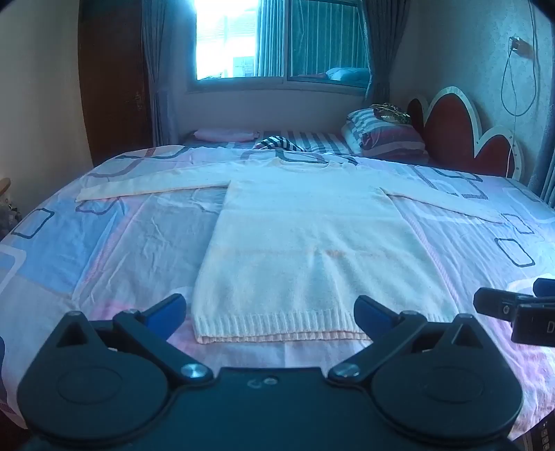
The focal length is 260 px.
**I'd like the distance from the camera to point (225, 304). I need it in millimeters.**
295mm

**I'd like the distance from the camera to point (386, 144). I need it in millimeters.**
1488mm

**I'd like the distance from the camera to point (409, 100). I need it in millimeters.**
1819mm

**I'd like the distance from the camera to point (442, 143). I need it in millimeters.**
1453mm

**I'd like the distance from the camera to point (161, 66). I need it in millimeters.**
1653mm

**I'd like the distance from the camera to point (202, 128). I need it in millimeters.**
2081mm

